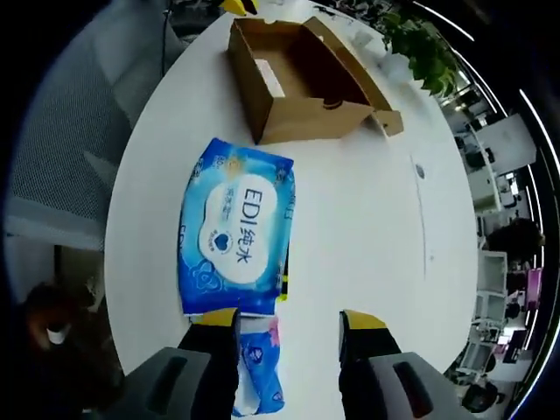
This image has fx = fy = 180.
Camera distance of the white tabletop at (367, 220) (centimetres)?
About 27.7 cm.

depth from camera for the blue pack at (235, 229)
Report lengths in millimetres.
About 175 mm.

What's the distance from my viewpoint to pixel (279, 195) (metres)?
About 0.196 m.

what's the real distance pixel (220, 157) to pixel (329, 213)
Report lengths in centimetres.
About 15.9 cm.

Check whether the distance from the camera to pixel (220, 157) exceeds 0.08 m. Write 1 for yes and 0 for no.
1

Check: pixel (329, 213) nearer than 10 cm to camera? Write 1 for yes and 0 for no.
0

